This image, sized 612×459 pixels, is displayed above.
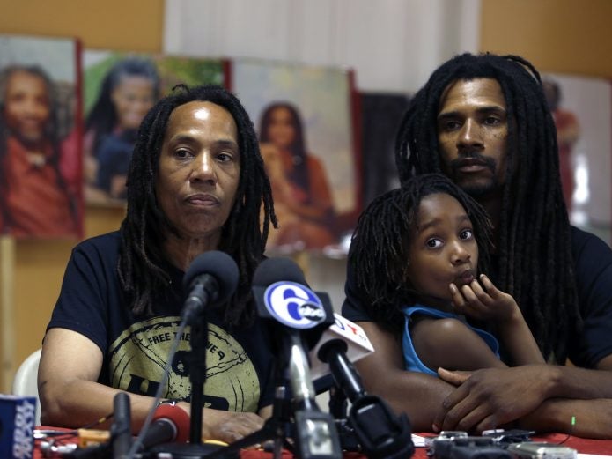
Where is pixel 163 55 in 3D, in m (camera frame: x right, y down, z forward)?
(-0.72, -0.88, 5.13)

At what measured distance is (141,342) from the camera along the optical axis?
259 cm

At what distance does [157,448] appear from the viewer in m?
1.84

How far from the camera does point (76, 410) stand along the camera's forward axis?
91.4 inches

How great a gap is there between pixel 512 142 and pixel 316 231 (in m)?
2.28

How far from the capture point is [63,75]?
4.97 m

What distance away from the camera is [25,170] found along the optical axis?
4894 mm

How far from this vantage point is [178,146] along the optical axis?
8.81 ft

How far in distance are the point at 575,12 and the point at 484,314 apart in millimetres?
3655

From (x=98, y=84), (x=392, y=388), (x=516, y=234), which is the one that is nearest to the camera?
(x=392, y=388)

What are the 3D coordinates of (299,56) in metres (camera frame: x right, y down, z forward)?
(-0.03, -0.92, 5.39)

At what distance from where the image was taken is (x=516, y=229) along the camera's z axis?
305 cm

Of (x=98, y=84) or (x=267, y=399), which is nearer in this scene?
(x=267, y=399)

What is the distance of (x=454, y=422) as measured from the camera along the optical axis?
249 cm

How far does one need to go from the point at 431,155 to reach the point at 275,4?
2.47 metres

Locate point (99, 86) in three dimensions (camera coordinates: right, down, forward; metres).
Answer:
(-1.03, -0.71, 5.05)

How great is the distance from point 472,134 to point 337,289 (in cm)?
248

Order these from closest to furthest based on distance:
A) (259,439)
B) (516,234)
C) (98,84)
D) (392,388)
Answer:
(259,439) < (392,388) < (516,234) < (98,84)

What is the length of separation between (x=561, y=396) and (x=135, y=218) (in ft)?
3.98

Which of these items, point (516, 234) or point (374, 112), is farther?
point (374, 112)

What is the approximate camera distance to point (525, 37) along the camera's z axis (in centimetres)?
577

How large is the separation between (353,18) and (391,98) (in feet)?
1.60

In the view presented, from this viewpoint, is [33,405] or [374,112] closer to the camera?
[33,405]
